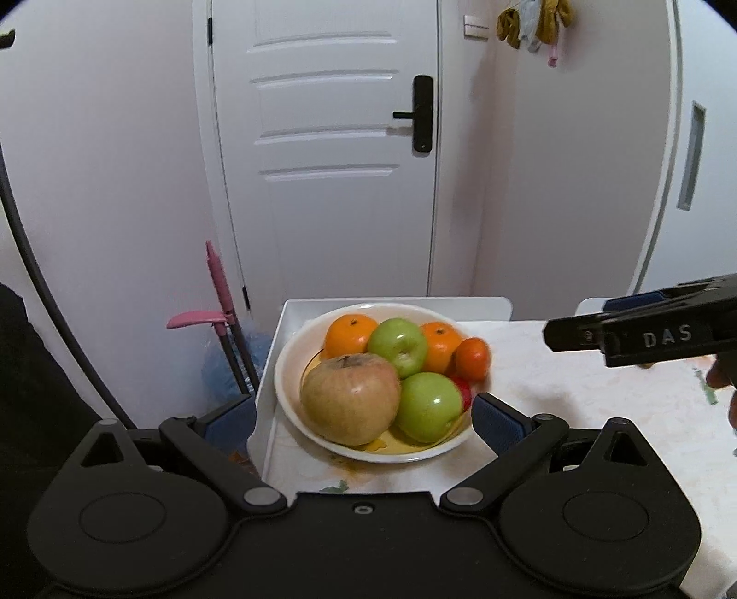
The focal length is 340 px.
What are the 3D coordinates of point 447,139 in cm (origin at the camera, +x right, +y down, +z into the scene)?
(28.9, -62.6, 105.4)

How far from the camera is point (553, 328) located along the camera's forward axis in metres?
0.182

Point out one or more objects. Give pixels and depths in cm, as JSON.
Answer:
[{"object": "black lever handle", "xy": [421, 114], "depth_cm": 99.0}, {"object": "white panelled door", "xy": [323, 151], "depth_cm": 108.3}]

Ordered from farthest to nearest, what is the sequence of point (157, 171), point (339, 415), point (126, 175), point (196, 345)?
point (196, 345) > point (157, 171) > point (126, 175) > point (339, 415)

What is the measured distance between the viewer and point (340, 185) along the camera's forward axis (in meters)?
1.157

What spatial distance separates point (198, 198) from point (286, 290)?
0.534 m

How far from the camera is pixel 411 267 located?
1358 mm

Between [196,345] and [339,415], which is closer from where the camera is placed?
[339,415]

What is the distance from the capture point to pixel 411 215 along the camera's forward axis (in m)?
1.227

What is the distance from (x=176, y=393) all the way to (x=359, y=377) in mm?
896

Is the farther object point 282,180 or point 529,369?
point 282,180

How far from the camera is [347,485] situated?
0.806ft

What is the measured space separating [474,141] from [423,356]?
42.19 inches

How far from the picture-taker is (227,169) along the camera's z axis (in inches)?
43.12

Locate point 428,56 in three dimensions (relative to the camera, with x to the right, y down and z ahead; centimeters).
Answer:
(21.3, -87.1, 87.8)

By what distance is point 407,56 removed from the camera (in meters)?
0.882

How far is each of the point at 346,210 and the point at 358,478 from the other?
1.097 meters

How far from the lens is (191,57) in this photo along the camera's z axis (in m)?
0.808
